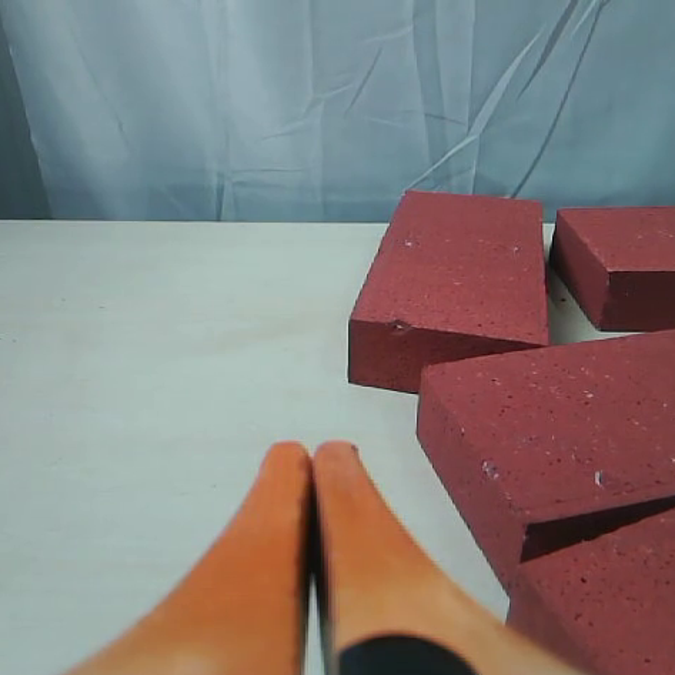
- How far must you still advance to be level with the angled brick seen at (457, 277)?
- The angled brick seen at (457, 277) is 361mm ahead.
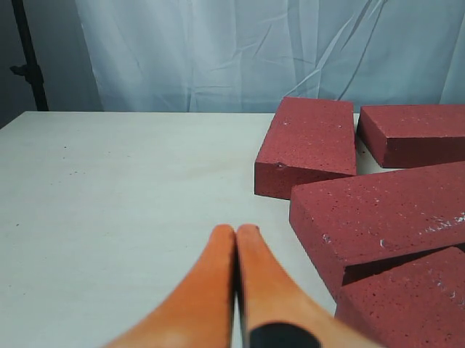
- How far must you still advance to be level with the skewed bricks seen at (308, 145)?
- The skewed bricks seen at (308, 145) is 350mm ahead.
